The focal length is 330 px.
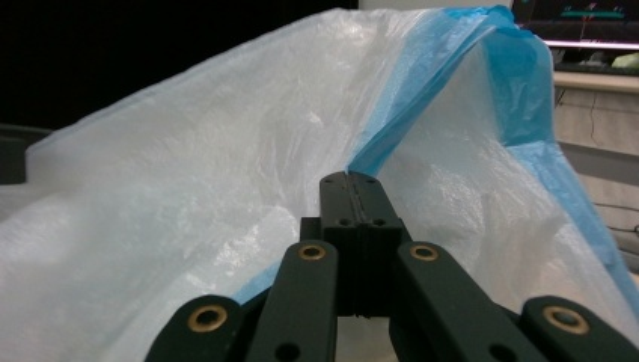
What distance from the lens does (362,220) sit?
66 mm

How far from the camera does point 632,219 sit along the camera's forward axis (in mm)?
1632

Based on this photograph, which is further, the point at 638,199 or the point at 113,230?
the point at 638,199

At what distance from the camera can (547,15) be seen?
4.562ft

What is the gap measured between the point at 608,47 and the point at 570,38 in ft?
0.457

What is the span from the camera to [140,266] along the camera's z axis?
0.359ft

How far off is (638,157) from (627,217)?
0.431 m

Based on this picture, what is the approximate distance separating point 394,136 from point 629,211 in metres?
2.266

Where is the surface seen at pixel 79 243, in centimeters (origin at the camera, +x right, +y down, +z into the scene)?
(-8.4, 2.2, 11.3)

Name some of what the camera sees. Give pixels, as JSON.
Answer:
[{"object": "bag", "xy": [226, 187]}]

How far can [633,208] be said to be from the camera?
1.707 meters

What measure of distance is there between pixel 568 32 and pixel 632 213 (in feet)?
3.332

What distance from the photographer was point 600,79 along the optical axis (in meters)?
1.186

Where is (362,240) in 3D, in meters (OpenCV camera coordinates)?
(0.009, 0.012, 0.065)

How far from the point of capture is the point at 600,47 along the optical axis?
1352mm

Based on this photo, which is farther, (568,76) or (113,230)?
(568,76)

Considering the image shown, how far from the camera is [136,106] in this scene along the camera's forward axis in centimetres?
13.4
